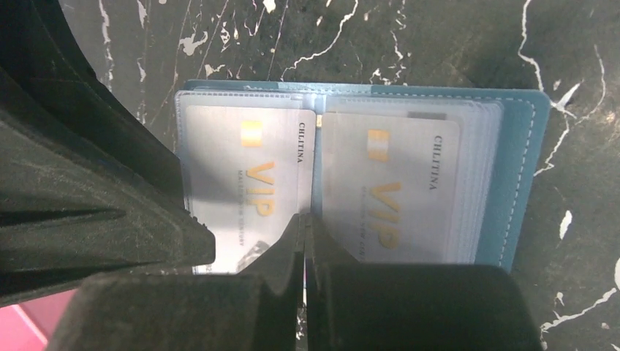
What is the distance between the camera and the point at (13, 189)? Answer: 9.0 cm
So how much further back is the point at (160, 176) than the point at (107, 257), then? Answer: 3.1 cm
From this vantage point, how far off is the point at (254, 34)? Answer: 14.6 cm
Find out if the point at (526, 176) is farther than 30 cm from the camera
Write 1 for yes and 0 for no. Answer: 0
